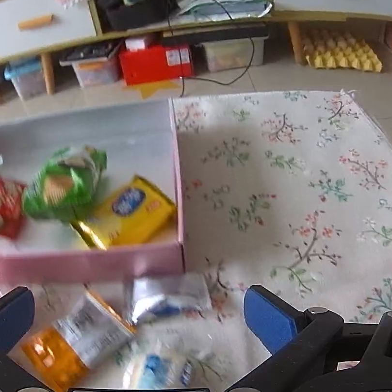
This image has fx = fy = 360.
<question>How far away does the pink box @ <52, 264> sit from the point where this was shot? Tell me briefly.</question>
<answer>25.4 cm or so.</answer>
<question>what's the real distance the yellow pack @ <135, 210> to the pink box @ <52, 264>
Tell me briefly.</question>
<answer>It comes to 8.3 cm.</answer>
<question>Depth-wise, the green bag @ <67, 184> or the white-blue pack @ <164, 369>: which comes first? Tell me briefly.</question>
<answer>The white-blue pack is nearer the lens.</answer>
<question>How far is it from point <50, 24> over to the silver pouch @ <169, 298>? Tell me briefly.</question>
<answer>Straight line: 103.2 cm.</answer>
